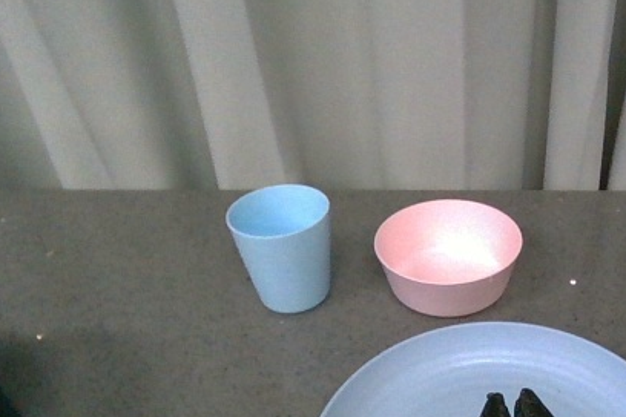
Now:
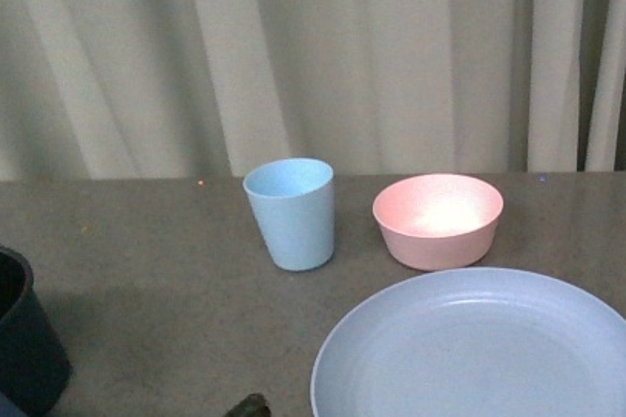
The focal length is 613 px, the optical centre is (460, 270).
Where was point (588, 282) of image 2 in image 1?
[617, 334]
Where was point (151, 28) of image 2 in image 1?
[125, 25]
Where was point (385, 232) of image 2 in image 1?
[389, 273]
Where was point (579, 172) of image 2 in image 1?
[602, 191]
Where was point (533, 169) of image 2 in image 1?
[551, 187]
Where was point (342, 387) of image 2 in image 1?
out of view
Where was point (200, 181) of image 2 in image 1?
[182, 195]
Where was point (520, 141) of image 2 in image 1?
[537, 155]
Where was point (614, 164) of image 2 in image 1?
out of view
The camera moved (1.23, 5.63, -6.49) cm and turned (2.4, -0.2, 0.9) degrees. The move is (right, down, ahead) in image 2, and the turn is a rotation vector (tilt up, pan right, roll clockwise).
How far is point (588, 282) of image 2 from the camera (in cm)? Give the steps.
In image 1: (617, 334)
Lens distortion: small
Without the rotation = (617, 334) rotated by (-2.4, 0.2, -0.9) degrees = (621, 358)
Parallax in y = 358 − 282 = 76 px
Pixels from centre = 358 − 270 = 88 px
Depth = (focal length × move down − pixels from centre × move ahead) / parallax = (613 × 5.63 − 88 × (-6.49)) / 76 = (3451.19 − (-571.12)) / 76 = 4022.31 / 76 = 52.9 cm
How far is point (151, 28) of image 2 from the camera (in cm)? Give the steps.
In image 1: (125, 25)
Lens distortion: small
Without the rotation = (125, 25) rotated by (-2.4, 0.2, -0.9) degrees = (129, 60)
Parallax in y = 60 − 28 = 32 px
Pixels from centre = 60 − 270 = -210 px
Depth = (focal length × move down − pixels from centre × move ahead) / parallax = (613 × 5.63 − (-210) × (-6.49)) / 32 = (3451.19 − 1362.9) / 32 = 2088.29 / 32 = 65.3 cm
